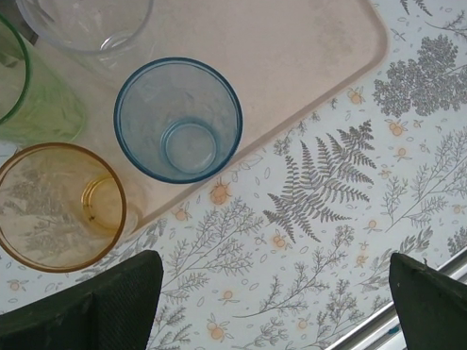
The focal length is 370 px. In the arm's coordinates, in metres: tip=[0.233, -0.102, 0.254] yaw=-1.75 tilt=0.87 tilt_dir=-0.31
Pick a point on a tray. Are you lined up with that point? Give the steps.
Tray: pixel (284, 42)
Where the gripper would land, going straight down: (242, 228)
Offset right in the picture ≈ 0.045 m
Offset up in the picture ≈ 0.197 m
Picture right, in the arm's axes = (cos(yaw), sin(yaw)) = (cos(-1.75), sin(-1.75)) = (-0.178, -0.984)
Picture up, in the arm's axes = (-sin(yaw), cos(yaw)) = (0.984, -0.178)
Move = offset right × picture right + offset up × picture up = 0.045 × (-0.178, -0.984) + 0.197 × (0.984, -0.178) = (0.186, -0.079) m
Goal = tip + move = (0.233, -0.102) + (0.186, -0.079) = (0.419, -0.181) m
Distance to move = √(0.186² + (-0.079)²) = 0.202 m
Lined up (within 0.02 m)? 0.202 ≥ 0.02, so no
